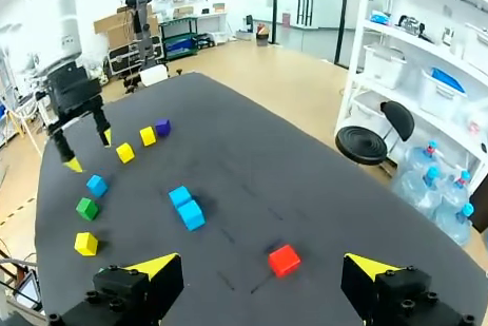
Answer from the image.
From this camera angle, which side of the yellow cube near <86, 242> should you avoid searching to find the blue cube near <190, 212>: right or left?
Answer:
left
If I tell a helper to swap the yellow cube near <86, 242> with the red cube near <282, 261>, in which direction would they carry the red cube near <282, 261> across the image, right or left?
Answer:
left
Moving from the small green cube near <86, 208> to the red cube near <282, 261>, does the horizontal pixel coordinate increase?
Answer:
yes
